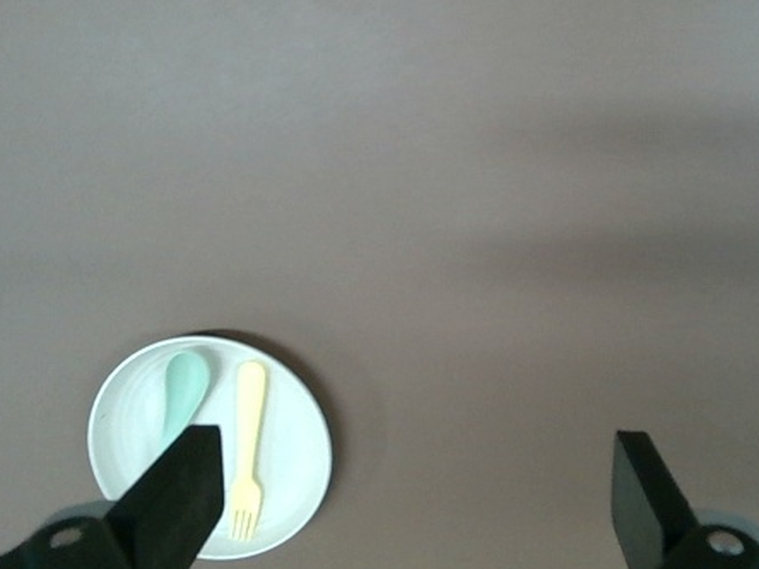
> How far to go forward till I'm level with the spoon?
370 mm
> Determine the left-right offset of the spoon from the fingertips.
left by 214 mm
